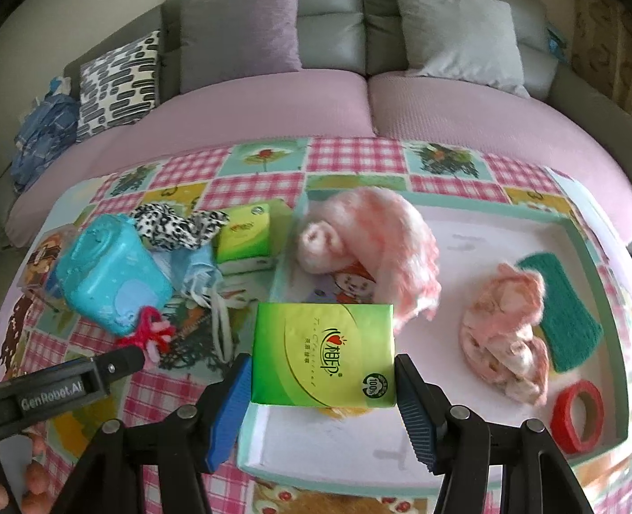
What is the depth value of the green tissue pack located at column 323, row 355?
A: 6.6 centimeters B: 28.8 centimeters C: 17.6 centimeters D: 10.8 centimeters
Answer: D
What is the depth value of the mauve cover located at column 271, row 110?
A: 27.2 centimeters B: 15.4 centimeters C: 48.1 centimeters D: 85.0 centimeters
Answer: C
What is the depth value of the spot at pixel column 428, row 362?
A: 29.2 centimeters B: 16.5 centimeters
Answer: B
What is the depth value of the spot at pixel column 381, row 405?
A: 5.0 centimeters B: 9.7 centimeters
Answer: B
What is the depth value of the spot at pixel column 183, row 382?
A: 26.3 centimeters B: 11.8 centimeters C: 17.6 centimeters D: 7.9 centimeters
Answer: C
